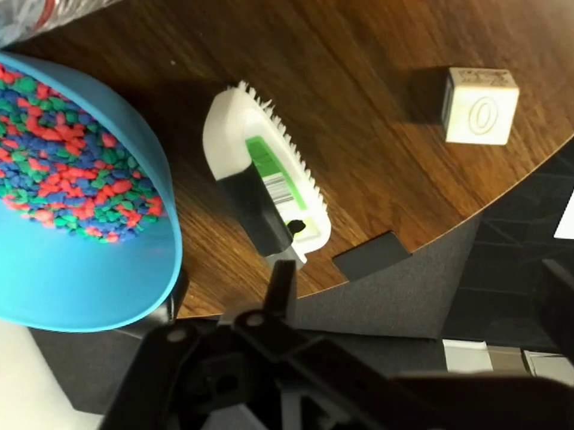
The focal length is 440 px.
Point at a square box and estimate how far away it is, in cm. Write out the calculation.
Location: (481, 88)
Edge pixels: (478, 143), (482, 68)
Size in pixels = sqrt((482 - 478)^2 + (143 - 68)^2) = 75 px
Physical size: about 3.7 cm
Distance from the camera = focal length * physical size / size in pixels = 440 * 3.7 / 75 = 21.7 cm
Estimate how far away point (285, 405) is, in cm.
9.8
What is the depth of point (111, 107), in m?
0.210
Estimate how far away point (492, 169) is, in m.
0.262
